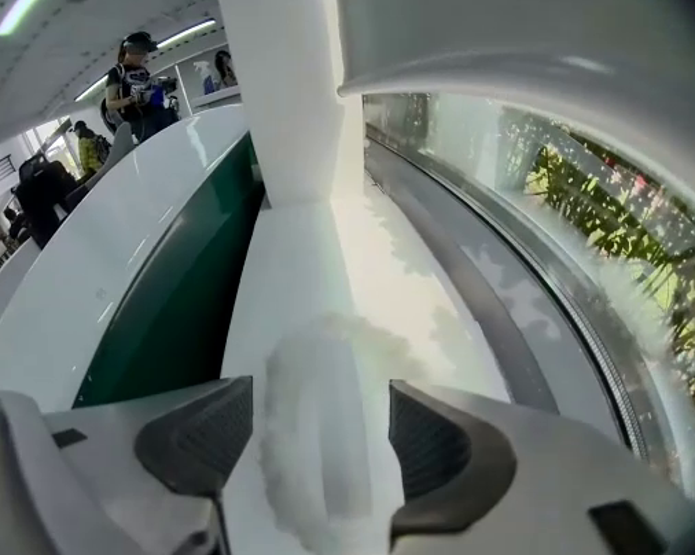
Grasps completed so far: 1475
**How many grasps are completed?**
1475 grasps have been completed so far.

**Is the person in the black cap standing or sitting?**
Standing

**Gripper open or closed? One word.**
Open

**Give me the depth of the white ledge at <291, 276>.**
About 256mm

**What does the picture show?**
A gripper with dark fingertips is over a white ledge beside a window with plants outside, with a curved white surface and people in the background on the left.

